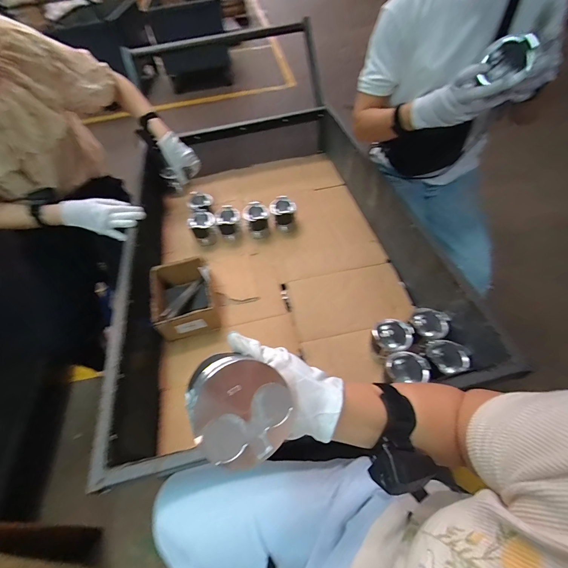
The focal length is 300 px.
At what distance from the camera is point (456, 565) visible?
20.9 cm

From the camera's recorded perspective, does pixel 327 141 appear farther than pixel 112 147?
Yes

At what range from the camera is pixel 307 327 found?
0.845 metres

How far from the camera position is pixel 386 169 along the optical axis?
1008mm

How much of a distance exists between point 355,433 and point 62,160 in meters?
0.980

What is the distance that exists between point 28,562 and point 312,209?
4.039 feet

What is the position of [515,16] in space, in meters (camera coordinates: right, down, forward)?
(0.487, -0.563, 0.626)

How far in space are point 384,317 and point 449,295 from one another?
0.167 metres

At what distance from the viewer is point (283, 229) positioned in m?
1.042

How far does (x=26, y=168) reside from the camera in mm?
761

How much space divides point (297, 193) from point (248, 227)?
29.2 centimetres

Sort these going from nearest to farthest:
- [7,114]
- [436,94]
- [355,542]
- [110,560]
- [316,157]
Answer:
[355,542] < [436,94] < [7,114] < [110,560] < [316,157]

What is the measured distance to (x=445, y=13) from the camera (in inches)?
24.37

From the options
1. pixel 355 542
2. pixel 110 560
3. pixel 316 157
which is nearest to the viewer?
pixel 355 542

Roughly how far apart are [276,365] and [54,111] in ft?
2.978

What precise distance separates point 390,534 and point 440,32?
3.040 feet

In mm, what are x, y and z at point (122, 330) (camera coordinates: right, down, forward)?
(-342, 99, 632)

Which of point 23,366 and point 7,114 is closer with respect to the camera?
point 7,114

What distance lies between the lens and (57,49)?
750mm

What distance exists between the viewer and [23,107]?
718 millimetres

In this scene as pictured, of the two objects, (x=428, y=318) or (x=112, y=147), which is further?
(x=112, y=147)

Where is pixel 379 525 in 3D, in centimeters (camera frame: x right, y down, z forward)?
(12.3, 31.2, 38.4)

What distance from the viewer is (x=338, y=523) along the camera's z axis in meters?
0.435
